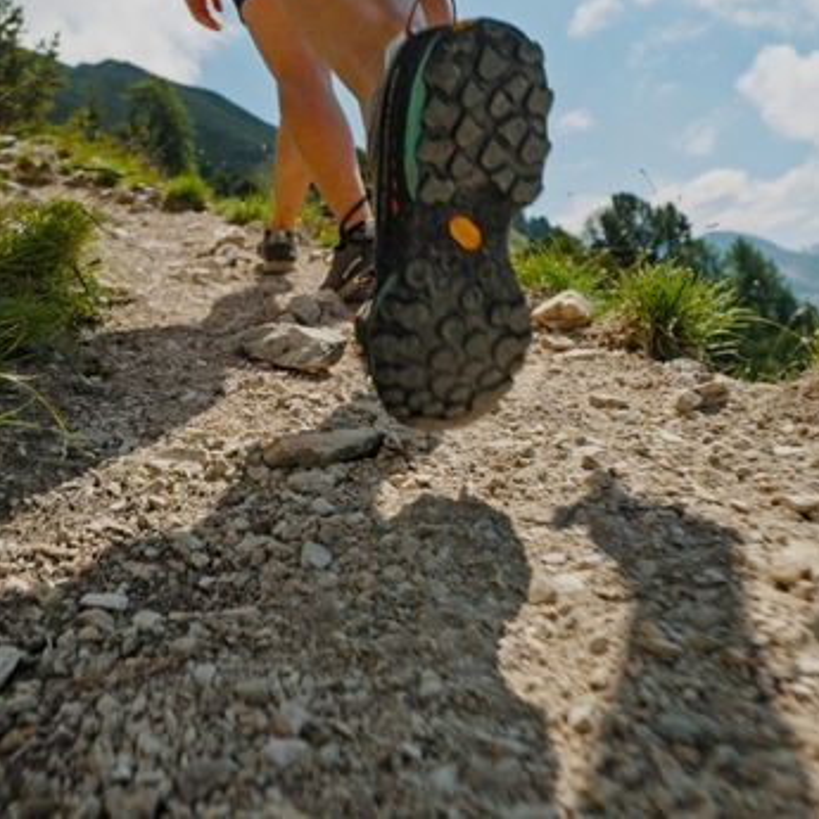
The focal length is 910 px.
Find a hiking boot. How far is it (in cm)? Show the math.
Position in the image: (452, 217)
Edges: (433, 426), (471, 22)
Size in the image = √((471 - 433)² + (426 - 22)²) = 406 px
Actual size ≈ 27.0 cm
Distance = focal length · actual size / size in the image = 910 · 27.0 / 406 = 60.5 cm
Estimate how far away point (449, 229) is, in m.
0.61
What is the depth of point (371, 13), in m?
0.64
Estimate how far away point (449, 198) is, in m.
0.61
